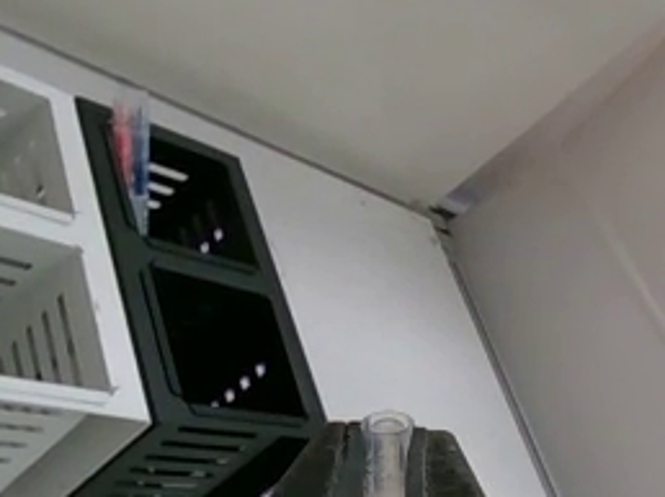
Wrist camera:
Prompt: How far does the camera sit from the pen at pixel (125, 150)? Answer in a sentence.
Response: It's roughly 20.8 inches from the lens.

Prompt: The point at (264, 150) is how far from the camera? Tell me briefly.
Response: 35.3 inches or so.

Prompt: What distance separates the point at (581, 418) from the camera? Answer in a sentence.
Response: It's roughly 37.8 inches from the lens.

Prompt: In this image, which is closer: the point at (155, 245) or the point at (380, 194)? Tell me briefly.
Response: Closer: the point at (155, 245)

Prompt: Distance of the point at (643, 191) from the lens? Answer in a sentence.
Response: Its depth is about 38.7 inches.

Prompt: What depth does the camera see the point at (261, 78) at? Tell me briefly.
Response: 34.5 inches or so.

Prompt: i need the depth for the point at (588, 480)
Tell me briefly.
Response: 36.8 inches from the camera.

